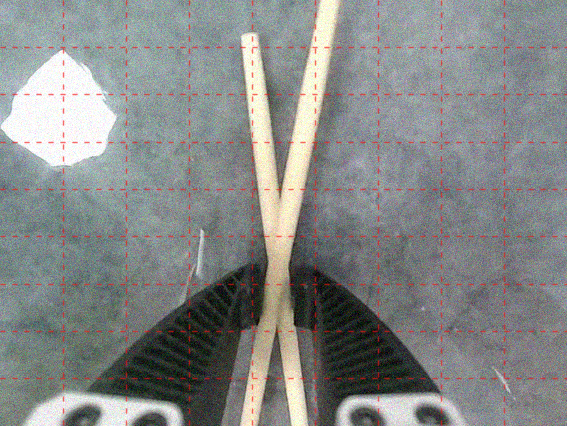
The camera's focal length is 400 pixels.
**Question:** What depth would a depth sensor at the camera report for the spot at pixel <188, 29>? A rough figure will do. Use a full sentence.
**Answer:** Along the camera's viewing axis, the spot at pixel <188, 29> is 100 millimetres out.

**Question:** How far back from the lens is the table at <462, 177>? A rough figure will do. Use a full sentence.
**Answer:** The table at <462, 177> is at a depth of 111 millimetres.

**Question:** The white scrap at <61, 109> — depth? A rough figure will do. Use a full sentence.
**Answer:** The white scrap at <61, 109> sits 105 millimetres from the camera.

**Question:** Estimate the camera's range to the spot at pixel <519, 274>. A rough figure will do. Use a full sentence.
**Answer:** The camera sees the spot at pixel <519, 274> at a depth of 119 millimetres.

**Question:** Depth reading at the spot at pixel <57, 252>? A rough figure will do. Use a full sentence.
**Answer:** Measured from the camera, the spot at pixel <57, 252> is 115 millimetres away.

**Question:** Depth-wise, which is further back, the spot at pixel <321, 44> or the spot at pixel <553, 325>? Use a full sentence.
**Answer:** Given the spot at pixel <321, 44> and the spot at pixel <553, 325>, the farther one from the lens is the spot at pixel <553, 325>.

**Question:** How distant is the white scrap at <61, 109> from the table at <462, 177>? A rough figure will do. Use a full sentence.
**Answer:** Going straight from the table at <462, 177> to the white scrap at <61, 109> covers 109 millimetres.

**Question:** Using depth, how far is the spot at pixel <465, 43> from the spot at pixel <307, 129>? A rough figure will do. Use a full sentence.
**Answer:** The real-world distance between the spot at pixel <465, 43> and the spot at pixel <307, 129> is approximately 46 millimetres.

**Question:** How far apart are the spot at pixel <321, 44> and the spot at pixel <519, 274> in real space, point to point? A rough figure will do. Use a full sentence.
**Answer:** In the real scene, the spot at pixel <321, 44> and the spot at pixel <519, 274> are separated by 87 millimetres, point to point.

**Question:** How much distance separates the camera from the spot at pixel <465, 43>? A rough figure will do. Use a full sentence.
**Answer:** The spot at pixel <465, 43> is at a depth of 102 millimetres.

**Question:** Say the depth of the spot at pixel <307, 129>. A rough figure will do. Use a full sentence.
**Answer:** Relative to the camera, the spot at pixel <307, 129> sits at a depth of 103 millimetres.

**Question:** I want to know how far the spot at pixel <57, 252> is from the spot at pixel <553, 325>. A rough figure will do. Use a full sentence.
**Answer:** Taking depth into account, the spot at pixel <57, 252> and the spot at pixel <553, 325> are 150 millimetres apart.

